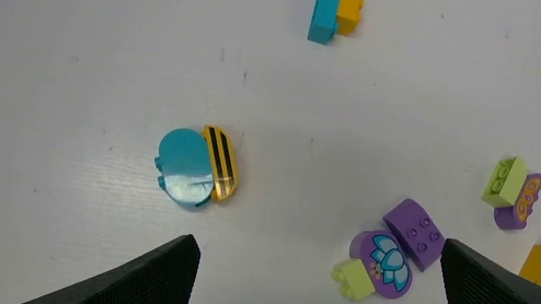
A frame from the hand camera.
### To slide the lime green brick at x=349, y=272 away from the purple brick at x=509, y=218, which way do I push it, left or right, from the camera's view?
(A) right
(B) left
(B)

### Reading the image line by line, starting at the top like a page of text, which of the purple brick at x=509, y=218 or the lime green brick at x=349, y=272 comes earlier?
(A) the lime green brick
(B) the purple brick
(B)

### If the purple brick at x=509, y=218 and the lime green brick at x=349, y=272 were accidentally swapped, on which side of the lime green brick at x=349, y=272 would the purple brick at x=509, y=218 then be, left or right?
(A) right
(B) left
(B)

